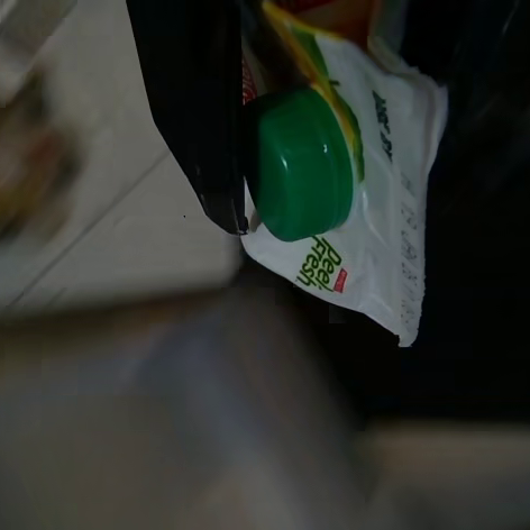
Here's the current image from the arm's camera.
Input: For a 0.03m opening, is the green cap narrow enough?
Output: yes
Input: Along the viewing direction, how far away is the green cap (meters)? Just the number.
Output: 0.070
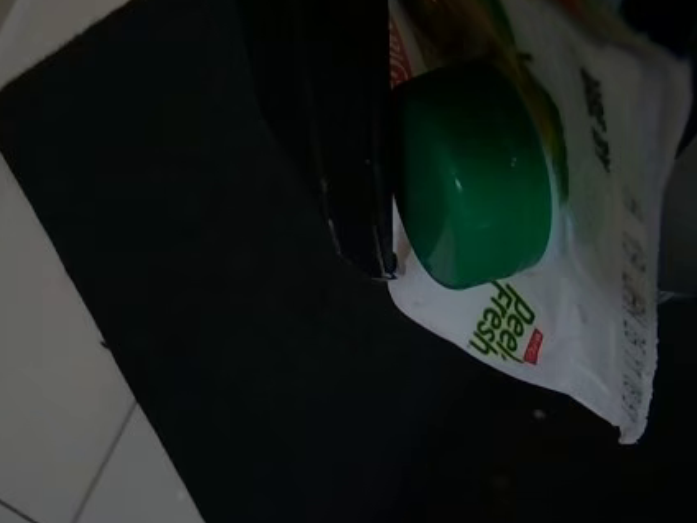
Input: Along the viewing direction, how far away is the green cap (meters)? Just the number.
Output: 0.072
